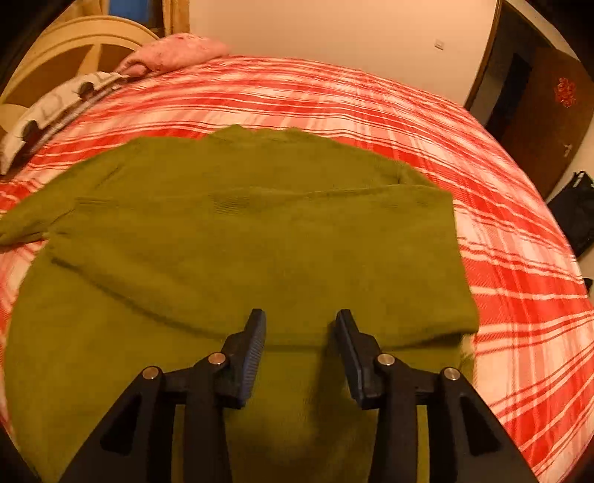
Identify the one closer to the camera: the point at x=269, y=375 or the point at x=152, y=188. Reply in plain English.
The point at x=269, y=375 is the nearer one.
Give the 3D distance separating the point at x=152, y=188 and the point at x=241, y=189. Reply in plain English.
Estimated: 3.6 inches.
What is the distance between the camera and the point at x=396, y=146? Reply in plain English.
Maybe 11.0 inches.
Could you estimate how far the point at x=241, y=189 is from the camera? Reply in plain English.
Roughly 7.4 inches from the viewpoint.
For the log: distance between the point at x=269, y=375 and the point at x=236, y=418? Reply in plain English.
approx 1.2 inches
The point at x=332, y=270 or the point at x=305, y=96, farther from camera? Reply in plain English.
The point at x=305, y=96 lies farther out.
